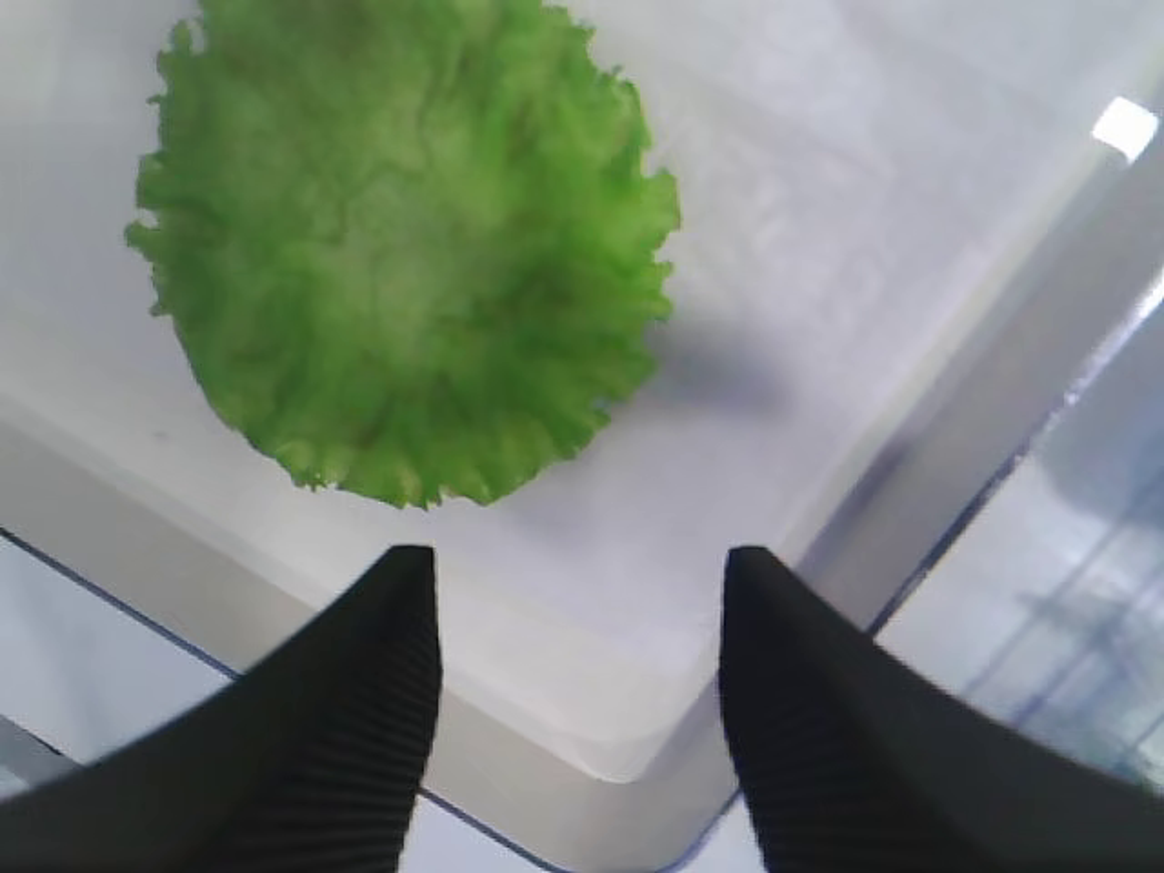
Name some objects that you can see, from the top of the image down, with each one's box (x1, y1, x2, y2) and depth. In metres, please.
green lettuce: [127, 0, 680, 506], 0.183 m
white plastic tray: [0, 0, 1164, 869], 0.174 m

